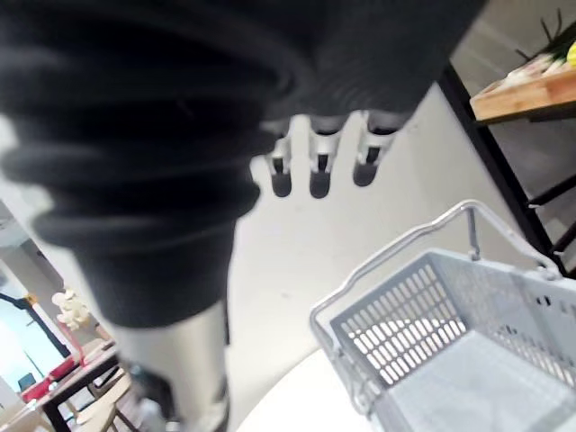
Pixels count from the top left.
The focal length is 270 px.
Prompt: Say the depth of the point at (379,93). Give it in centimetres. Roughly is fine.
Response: 8 cm.

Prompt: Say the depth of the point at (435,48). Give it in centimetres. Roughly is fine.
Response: 7 cm.

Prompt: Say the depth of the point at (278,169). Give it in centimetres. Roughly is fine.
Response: 17 cm.

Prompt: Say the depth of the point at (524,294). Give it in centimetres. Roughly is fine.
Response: 29 cm.

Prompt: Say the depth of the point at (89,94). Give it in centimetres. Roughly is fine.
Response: 4 cm.

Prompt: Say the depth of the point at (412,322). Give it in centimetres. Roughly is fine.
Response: 45 cm.

